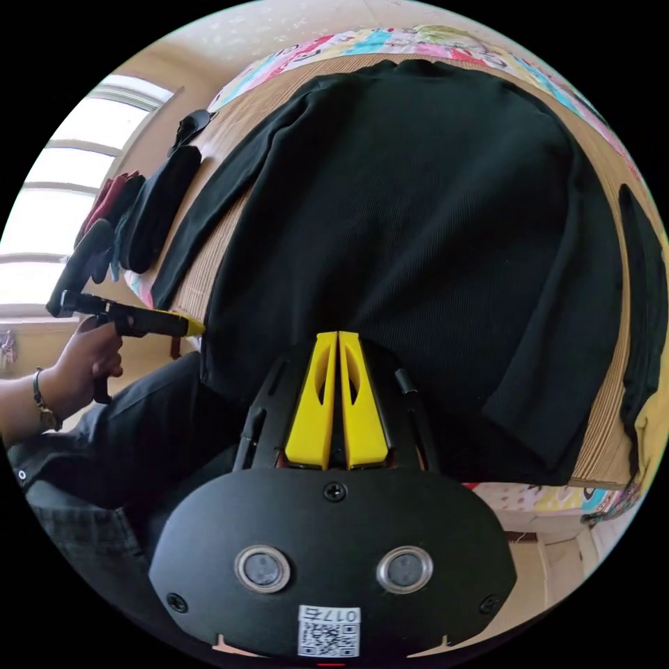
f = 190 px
* **distance camera to point (237, 274):** 7 in
* **viewer distance to point (267, 226):** 6 in
* **point (267, 226) / point (237, 274) distance:** 2 in
